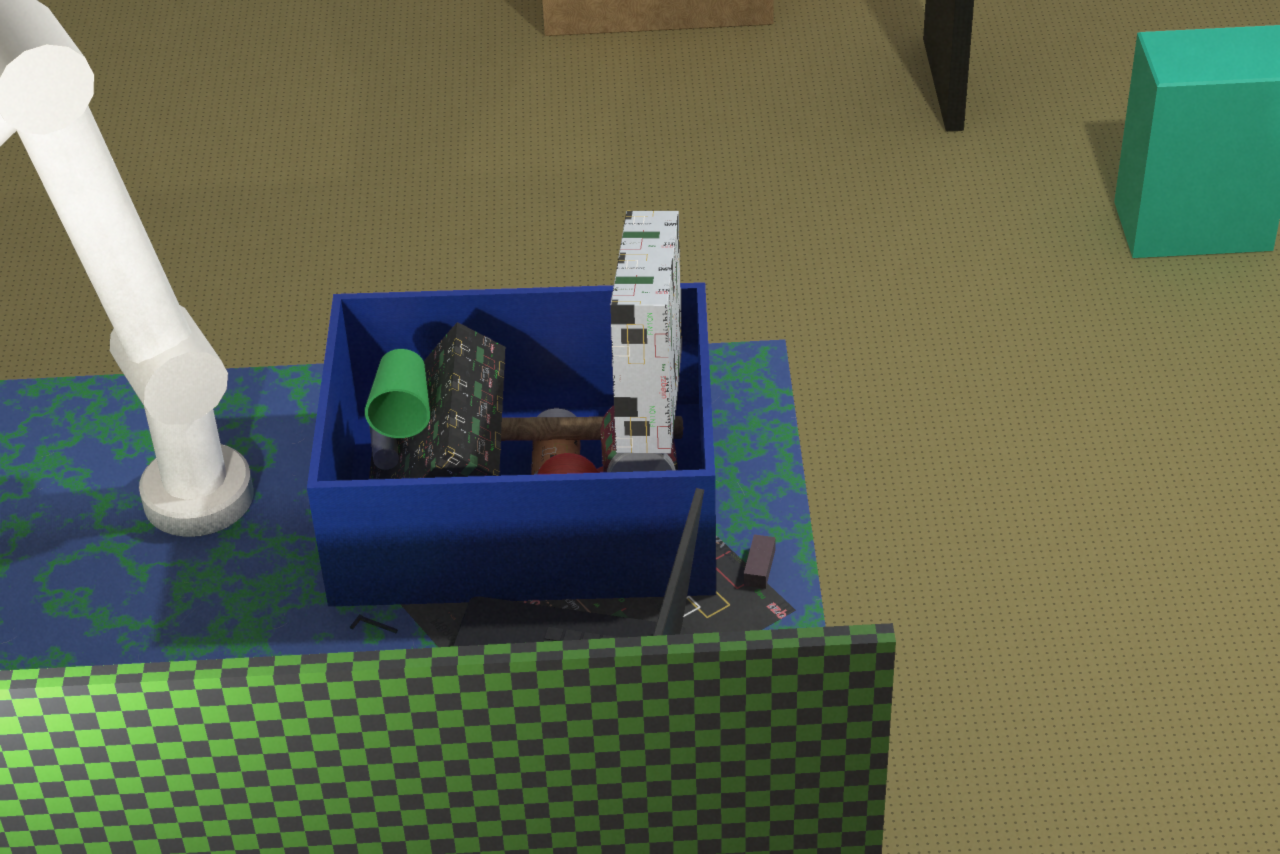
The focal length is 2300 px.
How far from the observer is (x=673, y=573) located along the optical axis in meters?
2.097

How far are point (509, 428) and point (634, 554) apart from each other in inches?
8.71

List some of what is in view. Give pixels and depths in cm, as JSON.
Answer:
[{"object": "cup", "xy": [399, 396], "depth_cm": 240.6}, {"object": "block", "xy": [759, 561], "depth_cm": 236.6}]

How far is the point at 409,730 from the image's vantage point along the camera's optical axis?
1.863 metres

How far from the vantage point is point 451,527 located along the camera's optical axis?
2.287 m

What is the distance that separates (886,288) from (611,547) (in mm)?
1538

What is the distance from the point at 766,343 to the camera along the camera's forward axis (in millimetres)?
2649

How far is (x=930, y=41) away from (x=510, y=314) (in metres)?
1.918

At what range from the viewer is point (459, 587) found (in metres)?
2.346

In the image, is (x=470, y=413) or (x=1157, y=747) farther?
(x=1157, y=747)

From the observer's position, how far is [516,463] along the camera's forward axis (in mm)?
2508

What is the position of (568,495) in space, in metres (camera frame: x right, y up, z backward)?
(-0.070, -0.067, -2.259)

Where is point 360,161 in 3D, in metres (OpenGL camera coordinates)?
(-0.493, 0.468, -4.048)

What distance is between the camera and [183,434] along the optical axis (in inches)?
93.49

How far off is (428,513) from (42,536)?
0.465m

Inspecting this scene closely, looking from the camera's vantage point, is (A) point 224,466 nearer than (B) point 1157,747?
Yes

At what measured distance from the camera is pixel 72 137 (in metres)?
2.097
